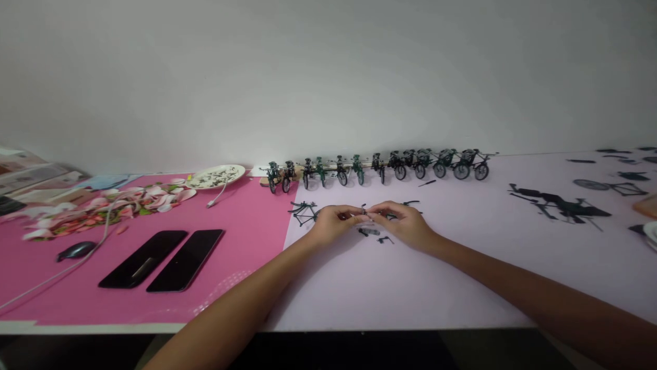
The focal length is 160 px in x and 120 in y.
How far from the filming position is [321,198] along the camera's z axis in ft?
1.67

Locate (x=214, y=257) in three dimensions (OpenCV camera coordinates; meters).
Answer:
(-0.248, 0.210, 0.356)

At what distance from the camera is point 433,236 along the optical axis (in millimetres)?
307

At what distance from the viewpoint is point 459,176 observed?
0.56 metres

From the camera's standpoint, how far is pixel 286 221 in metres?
0.44

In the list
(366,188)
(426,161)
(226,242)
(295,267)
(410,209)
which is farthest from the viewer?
(426,161)

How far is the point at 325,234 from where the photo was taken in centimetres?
30.7

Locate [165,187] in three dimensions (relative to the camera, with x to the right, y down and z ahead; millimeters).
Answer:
(-641, 11, 640)

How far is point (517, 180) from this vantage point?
1.769 ft

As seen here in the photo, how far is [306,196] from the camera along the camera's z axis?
52.5cm

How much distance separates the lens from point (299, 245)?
299 millimetres

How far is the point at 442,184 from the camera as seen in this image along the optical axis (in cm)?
54.0

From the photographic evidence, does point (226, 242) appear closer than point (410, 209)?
No

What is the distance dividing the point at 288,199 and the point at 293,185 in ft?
0.26

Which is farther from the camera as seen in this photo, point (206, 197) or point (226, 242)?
point (206, 197)

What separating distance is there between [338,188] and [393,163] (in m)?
0.25

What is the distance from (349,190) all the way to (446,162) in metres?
0.40

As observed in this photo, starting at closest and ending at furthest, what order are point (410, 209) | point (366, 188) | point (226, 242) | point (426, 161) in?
point (410, 209), point (226, 242), point (366, 188), point (426, 161)

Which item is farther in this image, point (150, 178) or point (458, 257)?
point (150, 178)

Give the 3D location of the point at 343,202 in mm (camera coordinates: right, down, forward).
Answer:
(43, 68, 487)

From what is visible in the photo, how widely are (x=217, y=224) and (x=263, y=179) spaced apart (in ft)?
0.88

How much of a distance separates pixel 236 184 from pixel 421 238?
639 mm

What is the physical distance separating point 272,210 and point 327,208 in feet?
0.71
